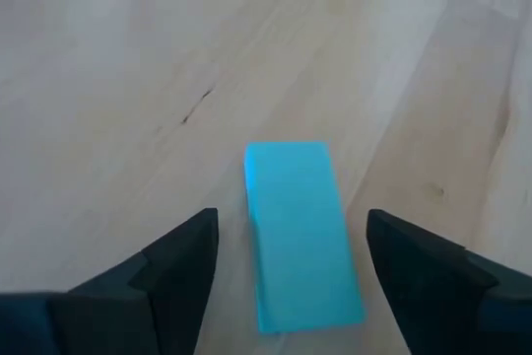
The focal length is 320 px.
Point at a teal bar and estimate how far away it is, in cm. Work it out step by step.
Position in the image: (301, 232)
Endpoints: (295, 142), (312, 328)
Span in pixels = sqrt((312 - 295)^2 + (328 - 142)^2) = 187 px
True span ≈ 6.1 cm
Depth = focal length * true span / span in pixels = 320 * 6.1 / 187 = 10.4 cm
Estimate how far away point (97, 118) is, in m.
0.110
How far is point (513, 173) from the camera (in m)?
0.131
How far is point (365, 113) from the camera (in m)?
0.131
